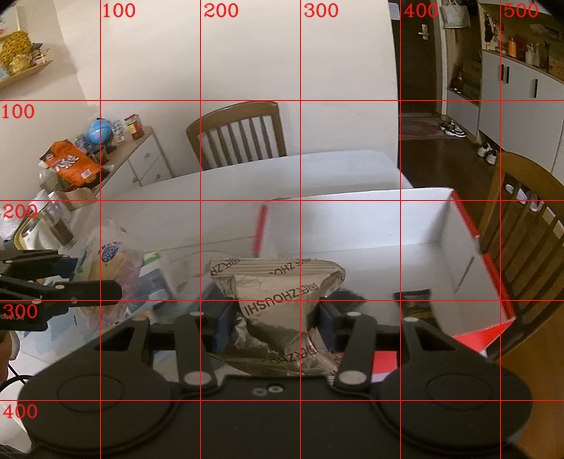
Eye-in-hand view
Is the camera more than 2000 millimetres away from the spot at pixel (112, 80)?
Nope.
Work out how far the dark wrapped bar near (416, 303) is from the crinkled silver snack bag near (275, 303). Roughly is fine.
About 242 millimetres.
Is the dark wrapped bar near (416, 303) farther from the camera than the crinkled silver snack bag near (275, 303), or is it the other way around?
The dark wrapped bar.
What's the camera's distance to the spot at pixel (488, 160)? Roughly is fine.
About 1653 millimetres.
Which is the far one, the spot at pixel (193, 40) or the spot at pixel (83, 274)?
The spot at pixel (193, 40).
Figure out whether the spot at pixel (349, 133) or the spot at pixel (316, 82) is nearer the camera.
The spot at pixel (316, 82).
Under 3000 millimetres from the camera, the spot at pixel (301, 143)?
Yep.
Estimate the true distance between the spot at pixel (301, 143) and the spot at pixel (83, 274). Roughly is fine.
About 1287 millimetres.
